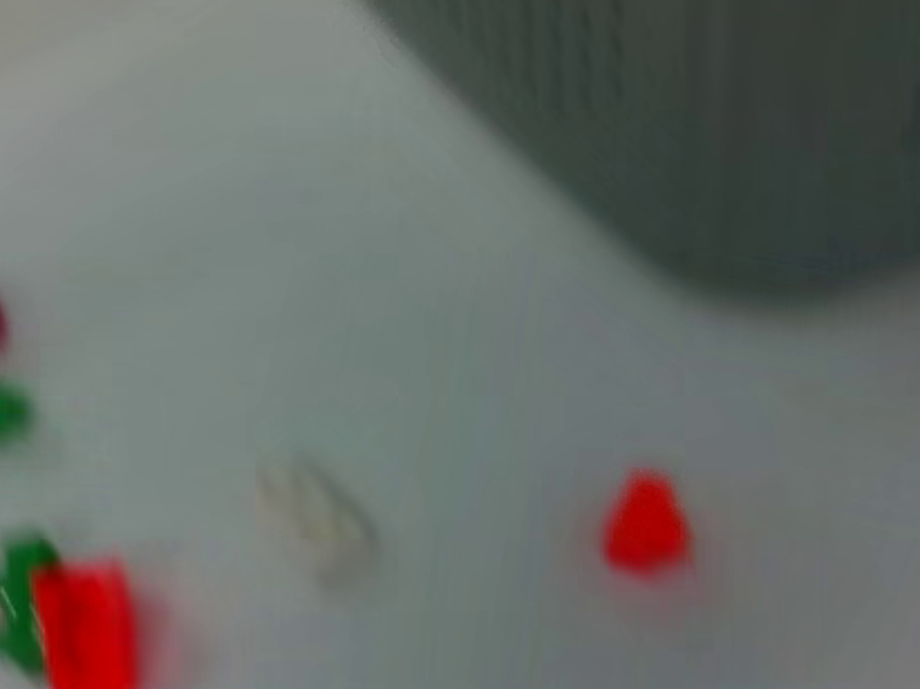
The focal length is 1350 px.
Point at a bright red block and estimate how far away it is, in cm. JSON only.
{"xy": [645, 535], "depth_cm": 28.8}
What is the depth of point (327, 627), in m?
0.30
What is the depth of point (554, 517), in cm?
30.5
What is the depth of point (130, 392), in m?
0.35
